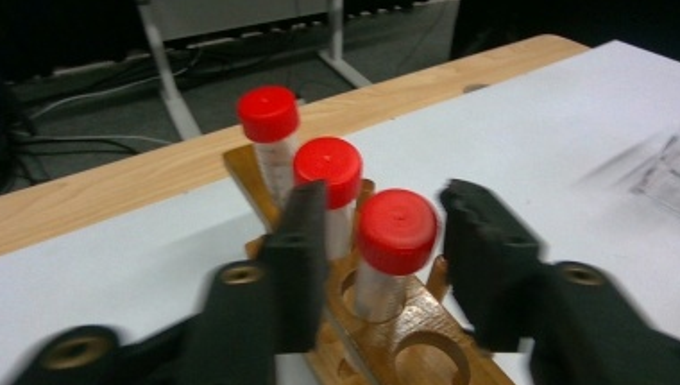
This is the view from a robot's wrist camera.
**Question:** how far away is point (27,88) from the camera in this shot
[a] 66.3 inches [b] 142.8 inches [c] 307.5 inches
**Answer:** a

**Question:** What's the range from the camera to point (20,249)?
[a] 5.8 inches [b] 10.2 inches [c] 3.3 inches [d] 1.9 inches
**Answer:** b

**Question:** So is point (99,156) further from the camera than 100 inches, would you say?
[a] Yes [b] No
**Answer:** b

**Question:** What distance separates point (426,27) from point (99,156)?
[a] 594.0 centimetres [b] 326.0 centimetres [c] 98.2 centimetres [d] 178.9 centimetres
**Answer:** d

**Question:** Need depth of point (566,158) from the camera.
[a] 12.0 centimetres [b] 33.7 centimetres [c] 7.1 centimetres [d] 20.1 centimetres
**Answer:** b

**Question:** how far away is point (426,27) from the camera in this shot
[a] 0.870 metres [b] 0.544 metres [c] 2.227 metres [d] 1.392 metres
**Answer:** c

